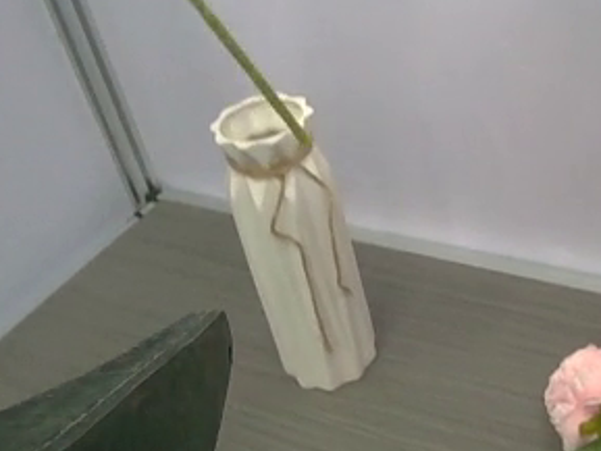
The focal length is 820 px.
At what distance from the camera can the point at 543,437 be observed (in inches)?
23.08

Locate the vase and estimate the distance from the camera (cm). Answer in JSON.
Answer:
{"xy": [296, 248], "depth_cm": 59.0}

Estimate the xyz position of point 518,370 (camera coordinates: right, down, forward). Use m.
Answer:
(0.178, 0.119, 0.645)

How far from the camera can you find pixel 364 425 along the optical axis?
64.0cm

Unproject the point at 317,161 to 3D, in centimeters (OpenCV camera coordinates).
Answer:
(1.3, -4.5, 58.1)

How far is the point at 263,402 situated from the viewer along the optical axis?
68.8 cm

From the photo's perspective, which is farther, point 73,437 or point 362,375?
point 362,375

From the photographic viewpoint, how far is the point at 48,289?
0.889m

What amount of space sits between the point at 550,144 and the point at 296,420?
0.314 m

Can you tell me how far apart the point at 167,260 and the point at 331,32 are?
0.301m

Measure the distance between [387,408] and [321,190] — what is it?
193 mm

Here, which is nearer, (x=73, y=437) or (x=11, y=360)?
(x=73, y=437)

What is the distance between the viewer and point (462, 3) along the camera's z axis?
2.129ft

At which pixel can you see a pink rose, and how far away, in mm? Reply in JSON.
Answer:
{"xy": [587, 389], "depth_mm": 527}

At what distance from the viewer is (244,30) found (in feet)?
2.639

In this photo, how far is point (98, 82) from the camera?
94.4cm

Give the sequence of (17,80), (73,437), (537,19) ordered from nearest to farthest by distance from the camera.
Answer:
1. (73,437)
2. (537,19)
3. (17,80)

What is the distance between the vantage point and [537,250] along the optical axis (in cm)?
75.3

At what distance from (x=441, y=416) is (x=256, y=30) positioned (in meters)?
0.404
